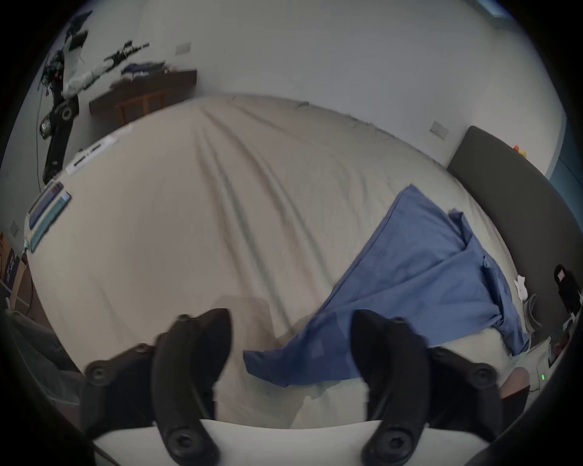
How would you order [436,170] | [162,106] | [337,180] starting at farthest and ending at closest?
1. [162,106]
2. [436,170]
3. [337,180]

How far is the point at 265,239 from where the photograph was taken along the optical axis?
0.607ft

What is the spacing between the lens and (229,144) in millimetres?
328

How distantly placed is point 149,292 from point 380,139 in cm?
102.3

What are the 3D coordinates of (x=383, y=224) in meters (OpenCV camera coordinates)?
(0.147, -0.015, 0.251)

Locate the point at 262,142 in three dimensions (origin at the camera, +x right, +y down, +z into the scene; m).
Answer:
(-0.069, -0.213, 0.362)

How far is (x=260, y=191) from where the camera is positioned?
0.237 metres

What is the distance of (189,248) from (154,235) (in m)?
0.053

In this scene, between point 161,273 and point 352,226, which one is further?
point 352,226

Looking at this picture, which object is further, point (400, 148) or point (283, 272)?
point (400, 148)

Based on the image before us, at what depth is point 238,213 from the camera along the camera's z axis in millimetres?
201

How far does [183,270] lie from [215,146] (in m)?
0.286

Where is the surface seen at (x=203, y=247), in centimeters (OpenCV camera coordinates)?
(-9.0, 1.4, 16.2)

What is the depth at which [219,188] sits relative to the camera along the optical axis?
8.86 inches

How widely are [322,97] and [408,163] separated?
2.700 ft

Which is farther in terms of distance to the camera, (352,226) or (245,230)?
(352,226)

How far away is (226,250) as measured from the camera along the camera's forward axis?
16.6 cm

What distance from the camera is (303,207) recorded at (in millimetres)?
233

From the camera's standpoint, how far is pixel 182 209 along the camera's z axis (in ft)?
0.615

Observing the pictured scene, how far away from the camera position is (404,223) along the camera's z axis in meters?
0.268

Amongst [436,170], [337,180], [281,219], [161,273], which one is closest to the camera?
[161,273]

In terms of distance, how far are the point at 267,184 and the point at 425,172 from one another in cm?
75.0

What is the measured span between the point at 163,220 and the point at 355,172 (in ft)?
1.214
